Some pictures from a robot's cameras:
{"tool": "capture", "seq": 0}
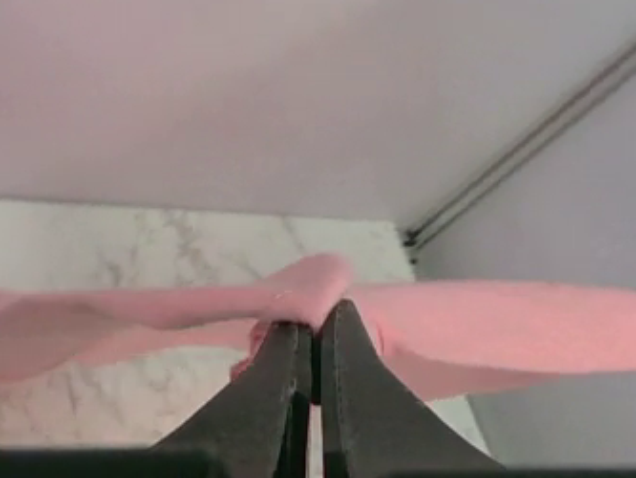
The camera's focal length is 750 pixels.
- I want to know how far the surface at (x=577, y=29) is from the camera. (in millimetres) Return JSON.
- {"estimate_mm": 809}
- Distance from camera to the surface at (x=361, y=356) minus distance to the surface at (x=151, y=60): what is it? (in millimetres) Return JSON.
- {"estimate_mm": -540}
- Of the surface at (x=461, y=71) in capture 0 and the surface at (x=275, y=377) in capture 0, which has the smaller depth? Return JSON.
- {"estimate": "surface at (x=275, y=377) in capture 0"}
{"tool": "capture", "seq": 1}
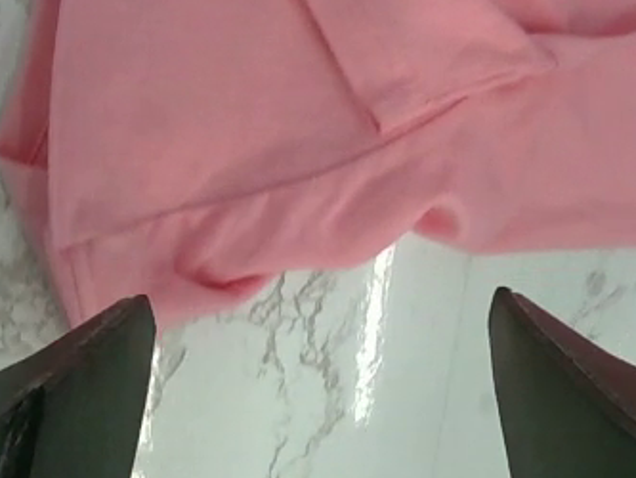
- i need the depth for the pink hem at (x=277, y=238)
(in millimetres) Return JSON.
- {"estimate_mm": 273}
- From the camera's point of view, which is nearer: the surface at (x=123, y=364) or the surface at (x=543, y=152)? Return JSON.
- {"estimate": "surface at (x=123, y=364)"}
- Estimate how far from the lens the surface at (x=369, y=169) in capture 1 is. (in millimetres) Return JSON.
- {"estimate_mm": 286}
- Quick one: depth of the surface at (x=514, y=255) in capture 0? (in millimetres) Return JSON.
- {"estimate_mm": 1015}
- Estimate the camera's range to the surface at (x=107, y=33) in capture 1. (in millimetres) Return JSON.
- {"estimate_mm": 232}
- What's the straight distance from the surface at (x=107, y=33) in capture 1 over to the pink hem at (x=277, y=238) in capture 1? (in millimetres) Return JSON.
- {"estimate_mm": 91}
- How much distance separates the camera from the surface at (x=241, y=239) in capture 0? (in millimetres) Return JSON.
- {"estimate_mm": 910}
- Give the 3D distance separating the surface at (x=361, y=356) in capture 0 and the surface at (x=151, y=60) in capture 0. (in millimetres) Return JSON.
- {"estimate_mm": 587}
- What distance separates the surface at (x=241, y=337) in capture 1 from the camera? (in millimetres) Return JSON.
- {"estimate_mm": 280}
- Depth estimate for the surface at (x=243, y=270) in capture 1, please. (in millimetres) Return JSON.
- {"estimate_mm": 267}
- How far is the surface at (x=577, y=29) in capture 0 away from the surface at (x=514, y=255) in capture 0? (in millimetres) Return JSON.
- {"estimate_mm": 325}
